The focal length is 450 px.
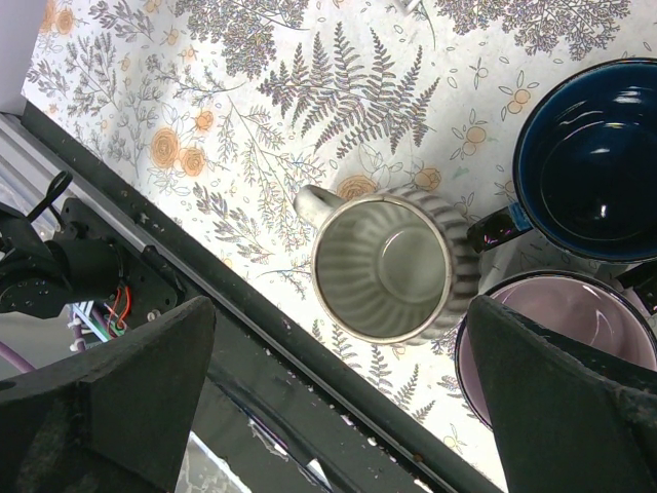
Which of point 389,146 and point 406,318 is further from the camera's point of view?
point 389,146

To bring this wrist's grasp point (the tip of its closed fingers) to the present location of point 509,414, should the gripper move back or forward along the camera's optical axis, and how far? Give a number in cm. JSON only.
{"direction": "back", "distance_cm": 3.8}

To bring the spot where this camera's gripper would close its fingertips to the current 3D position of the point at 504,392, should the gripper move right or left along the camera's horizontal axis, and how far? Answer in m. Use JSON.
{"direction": "right", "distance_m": 0.042}

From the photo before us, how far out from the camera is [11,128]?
57.3 cm

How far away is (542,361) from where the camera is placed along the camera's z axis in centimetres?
9.2

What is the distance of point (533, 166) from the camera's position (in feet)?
0.797

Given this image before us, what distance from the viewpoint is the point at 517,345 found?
0.105 metres

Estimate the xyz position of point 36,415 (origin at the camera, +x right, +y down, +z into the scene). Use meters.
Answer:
(-0.043, 0.025, 0.066)

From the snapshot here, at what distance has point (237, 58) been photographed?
395 millimetres

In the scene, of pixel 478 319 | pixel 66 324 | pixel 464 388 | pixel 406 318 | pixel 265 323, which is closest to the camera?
pixel 478 319

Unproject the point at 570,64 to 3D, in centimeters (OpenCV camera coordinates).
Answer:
(15.1, -11.4, 27.2)

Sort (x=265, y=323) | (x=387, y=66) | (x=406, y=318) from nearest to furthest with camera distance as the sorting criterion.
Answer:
(x=406, y=318) < (x=387, y=66) < (x=265, y=323)

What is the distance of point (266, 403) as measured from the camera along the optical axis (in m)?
0.388

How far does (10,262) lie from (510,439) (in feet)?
1.241

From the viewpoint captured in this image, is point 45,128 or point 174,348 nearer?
point 174,348

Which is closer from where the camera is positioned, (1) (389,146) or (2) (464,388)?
(2) (464,388)

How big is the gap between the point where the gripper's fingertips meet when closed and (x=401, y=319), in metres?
0.135

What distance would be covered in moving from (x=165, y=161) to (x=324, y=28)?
0.659 ft

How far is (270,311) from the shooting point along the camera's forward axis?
0.392 m

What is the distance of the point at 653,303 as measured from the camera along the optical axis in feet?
0.627

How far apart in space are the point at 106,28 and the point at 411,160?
0.376 metres

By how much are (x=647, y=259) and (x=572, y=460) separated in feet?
0.470

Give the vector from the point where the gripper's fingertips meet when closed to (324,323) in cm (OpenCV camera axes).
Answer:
(-0.7, 4.2, 21.0)

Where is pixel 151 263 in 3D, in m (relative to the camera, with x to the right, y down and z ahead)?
(-0.176, 0.017, 0.447)

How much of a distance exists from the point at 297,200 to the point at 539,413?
21.7cm

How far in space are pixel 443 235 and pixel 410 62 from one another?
0.500 feet

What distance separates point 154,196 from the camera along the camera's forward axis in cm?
44.8
